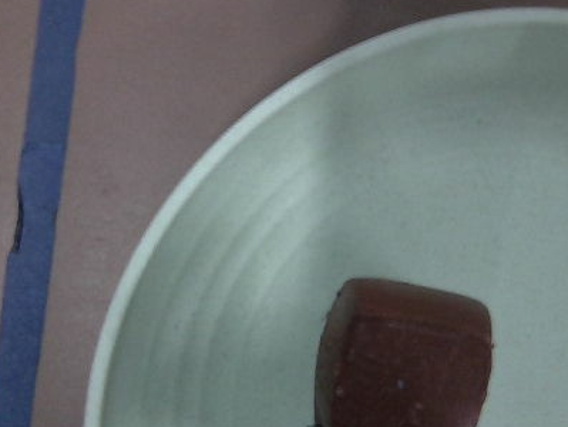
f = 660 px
Question: Tell me the distance from the viewpoint to the surface at (80, 144).
Answer: about 16.4 cm

Question: Say the depth of the surface at (561, 309).
Answer: about 17.0 cm

Question: Guess how far the surface at (234, 222) is from the lens.
Answer: about 15.3 cm

Question: Can you tell me which is farther away, the surface at (497, 264) or the surface at (362, 345)?
Answer: the surface at (497, 264)

Question: distance from camera to the surface at (143, 328)?
Answer: about 14.7 cm

Question: depth from camera for the surface at (335, 262)
Answer: about 16.4 cm

Question: Not the pixel distance, the real one: how far is the surface at (561, 309) from the surface at (80, 144)?
Answer: about 13.0 cm

